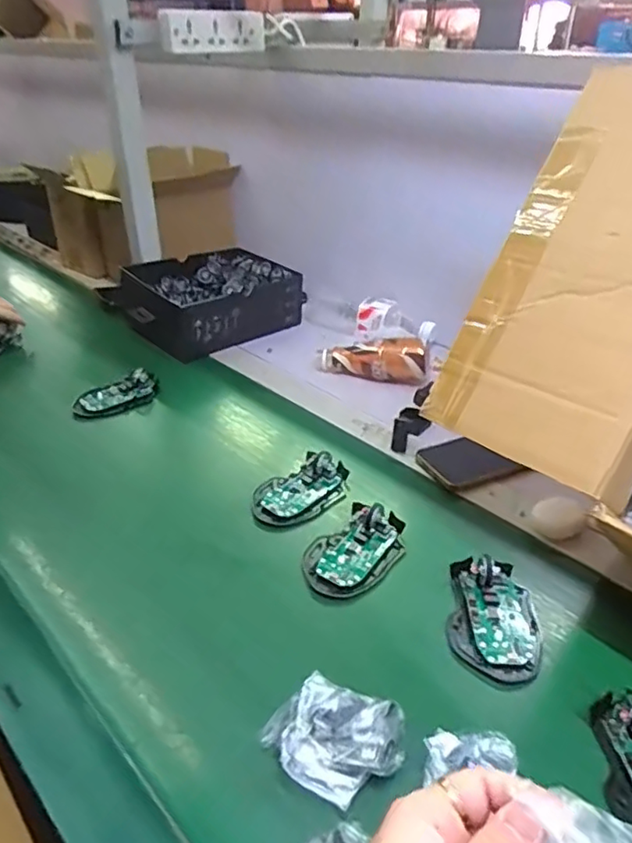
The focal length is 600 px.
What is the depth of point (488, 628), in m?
0.48
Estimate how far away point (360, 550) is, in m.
0.55
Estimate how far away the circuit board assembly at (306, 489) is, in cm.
63.8
